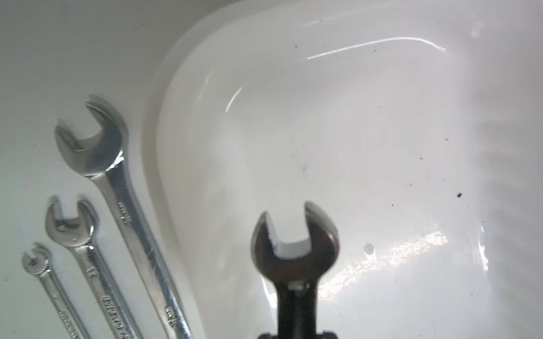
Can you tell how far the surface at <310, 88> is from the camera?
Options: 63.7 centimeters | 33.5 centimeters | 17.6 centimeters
17.6 centimeters
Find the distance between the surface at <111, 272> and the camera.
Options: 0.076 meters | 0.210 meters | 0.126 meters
0.210 meters
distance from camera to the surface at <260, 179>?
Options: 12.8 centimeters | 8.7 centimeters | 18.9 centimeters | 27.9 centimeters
18.9 centimeters
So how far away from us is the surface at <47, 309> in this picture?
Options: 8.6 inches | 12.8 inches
8.6 inches
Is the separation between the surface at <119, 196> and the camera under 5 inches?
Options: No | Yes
No
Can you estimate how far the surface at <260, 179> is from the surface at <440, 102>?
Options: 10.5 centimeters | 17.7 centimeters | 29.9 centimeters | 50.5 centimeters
10.5 centimeters
